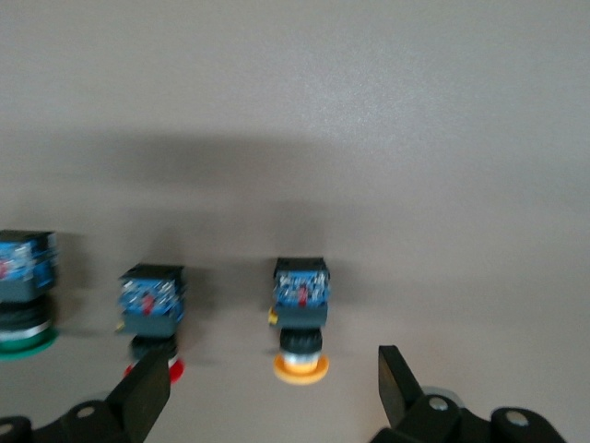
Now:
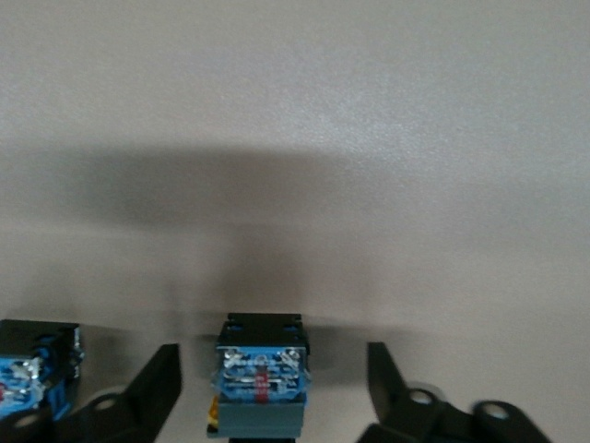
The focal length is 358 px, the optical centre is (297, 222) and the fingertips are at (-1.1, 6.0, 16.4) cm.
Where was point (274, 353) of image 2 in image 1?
[309, 277]
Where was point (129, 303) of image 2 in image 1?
[215, 252]
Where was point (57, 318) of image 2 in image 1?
[170, 263]
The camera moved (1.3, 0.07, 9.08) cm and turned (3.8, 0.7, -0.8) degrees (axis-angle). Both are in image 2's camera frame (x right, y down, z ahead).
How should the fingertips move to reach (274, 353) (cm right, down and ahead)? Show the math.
Same point in image 1: (309, 277)
Lens distortion: small
With the camera's turn undone = (309, 277) rotated by (-3.8, -0.7, 0.8) degrees = (304, 302)
Shift in y = 302 − 353 = -51 px
Pixels from centre = 302 − 222 = 80 px
Depth = (focal length × move down − pixels from centre × move ahead) / shift = (358 × 0.07 − 80 × 9.08) / (-51) = (25.06 − 726.4) / (-51) = -701.34 / (-51) = 13.8 cm
Right of the camera = (x − centre x) × depth / focal length = (274 − 297) × 13.8 / 358 = -0.9 cm
Down from the camera = (y − centre y) × depth / focal length = (353 − 222) × 13.8 / 358 = 5.0 cm
From the fingertips = (right, down, depth) − fingertips = (-0.9, 5.0, 13.8) − (-1.1, 6.0, 16.4) = (0.2, -1.0, -2.6) cm
Between the fingers? maybe
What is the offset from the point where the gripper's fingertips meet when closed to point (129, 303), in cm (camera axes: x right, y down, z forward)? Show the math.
Same point in image 1: (215, 252)
Lens distortion: small
With the camera's turn undone = (215, 252) rotated by (-3.8, -0.7, 0.8) degrees = (209, 275)
Shift in x = 209 − 129 = 80 px
Pixels from centre = 209 − 297 = -88 px
Depth = (focal length × move right − pixels from centre × move ahead) / shift = (358 × 1.3 − (-88) × 9.08) / 80 = (465.4 − (-799.04)) / 80 = 1264.44 / 80 = 15.8 cm
Right of the camera = (x − centre x) × depth / focal length = (129 − 297) × 15.8 / 358 = -7.4 cm
Down from the camera = (y − centre y) × depth / focal length = (303 − 222) × 15.8 / 358 = 3.6 cm
From the fingertips = (right, down, depth) − fingertips = (-7.4, 3.6, 15.8) − (-1.1, 6.0, 16.4) = (-6.3, -2.4, -0.6) cm
Between the fingers? no
